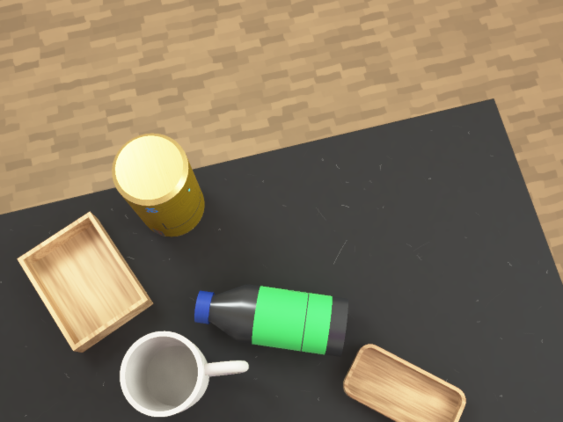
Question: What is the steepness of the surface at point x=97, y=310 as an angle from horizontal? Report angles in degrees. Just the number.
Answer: 0

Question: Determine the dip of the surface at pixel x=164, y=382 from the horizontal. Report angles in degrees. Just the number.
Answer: 0

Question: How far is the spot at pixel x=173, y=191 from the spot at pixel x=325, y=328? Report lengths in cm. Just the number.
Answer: 18

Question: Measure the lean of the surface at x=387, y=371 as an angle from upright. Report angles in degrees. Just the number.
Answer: 90

